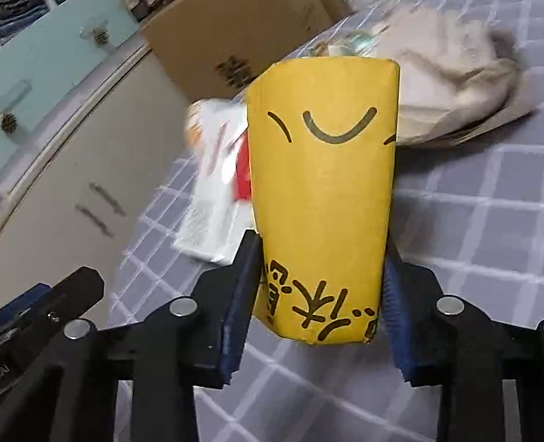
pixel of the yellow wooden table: Not visible
viewer distance to the spot at pixel [120, 37]: 101.7 centimeters
yellow paper bag (x, y): [324, 197]
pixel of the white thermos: Not in frame
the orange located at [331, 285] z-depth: Not in this picture
